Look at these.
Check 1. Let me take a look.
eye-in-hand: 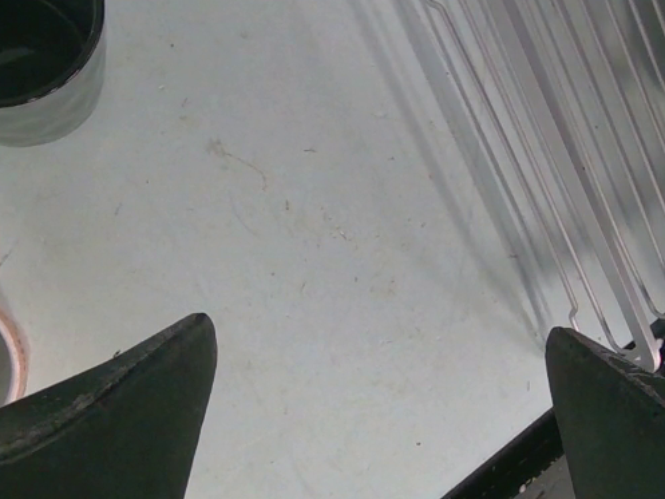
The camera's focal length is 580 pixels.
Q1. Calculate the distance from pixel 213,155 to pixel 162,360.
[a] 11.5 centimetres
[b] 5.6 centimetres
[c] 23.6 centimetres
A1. [c] 23.6 centimetres

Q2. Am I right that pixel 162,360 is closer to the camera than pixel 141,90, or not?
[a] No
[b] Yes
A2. [b] Yes

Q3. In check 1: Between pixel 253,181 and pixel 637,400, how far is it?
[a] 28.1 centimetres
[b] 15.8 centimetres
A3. [a] 28.1 centimetres

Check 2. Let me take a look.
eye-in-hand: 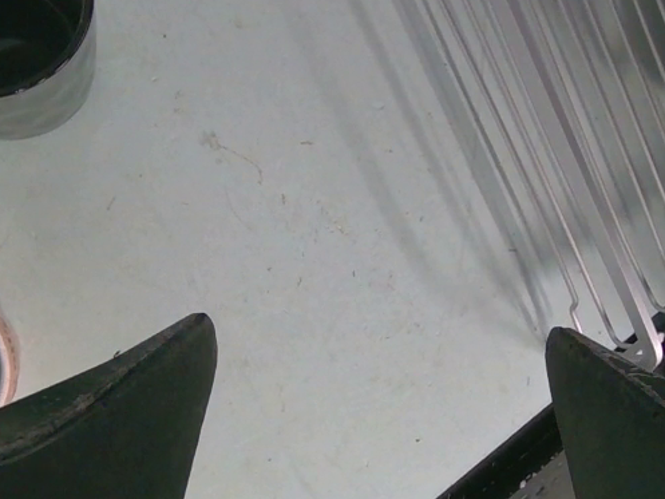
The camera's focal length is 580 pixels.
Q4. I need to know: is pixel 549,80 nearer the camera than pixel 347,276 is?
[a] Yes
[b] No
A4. [b] No

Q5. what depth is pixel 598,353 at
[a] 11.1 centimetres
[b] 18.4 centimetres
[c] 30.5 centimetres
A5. [a] 11.1 centimetres

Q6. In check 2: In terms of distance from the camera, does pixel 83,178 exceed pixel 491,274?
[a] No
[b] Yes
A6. [a] No

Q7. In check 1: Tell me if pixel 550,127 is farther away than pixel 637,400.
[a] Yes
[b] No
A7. [a] Yes

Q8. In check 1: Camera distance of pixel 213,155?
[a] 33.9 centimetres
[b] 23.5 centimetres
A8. [a] 33.9 centimetres

